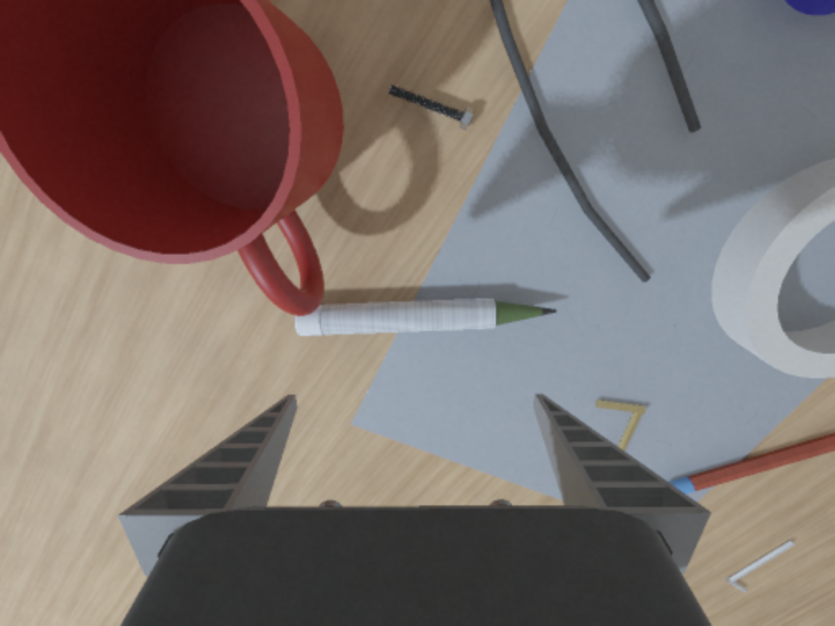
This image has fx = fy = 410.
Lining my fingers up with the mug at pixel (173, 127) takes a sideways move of 10 centimetres to the left.
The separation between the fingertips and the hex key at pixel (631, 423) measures 17 centimetres.
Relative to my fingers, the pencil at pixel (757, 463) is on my right.
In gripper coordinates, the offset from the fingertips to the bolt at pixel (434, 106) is 1 centimetre to the right, 9 centimetres up and 8 centimetres forward.
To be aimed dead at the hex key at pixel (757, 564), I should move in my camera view down.
